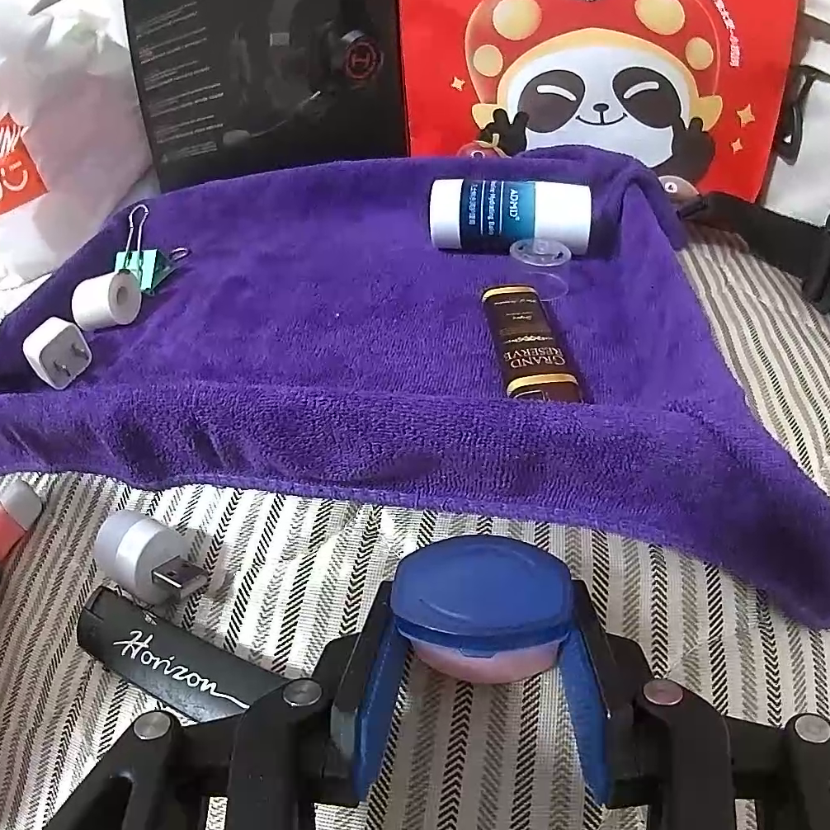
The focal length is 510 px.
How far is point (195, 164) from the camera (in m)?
0.284
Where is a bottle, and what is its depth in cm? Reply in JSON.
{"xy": [473, 214], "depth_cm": 21.1}
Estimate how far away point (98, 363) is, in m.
0.192
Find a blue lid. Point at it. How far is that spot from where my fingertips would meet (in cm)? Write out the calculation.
Where the fingertips would meet: at (486, 607), depth ≈ 12.9 cm
Blue lid: at (464, 593), depth ≈ 10.0 cm
Forward = object depth - fingertip depth = 10.0 - 12.9 = -2.9 cm
Right of the fingertips ≈ -0.5 cm
Down from the fingertips ≈ -1.1 cm
Straight-line distance = √(forward² + right² + down²) = √((-2.9)² + (-0.5)² + (-1.1)²) = 3.1 cm
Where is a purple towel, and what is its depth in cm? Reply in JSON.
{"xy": [317, 351], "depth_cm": 18.5}
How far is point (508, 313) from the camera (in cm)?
18.2
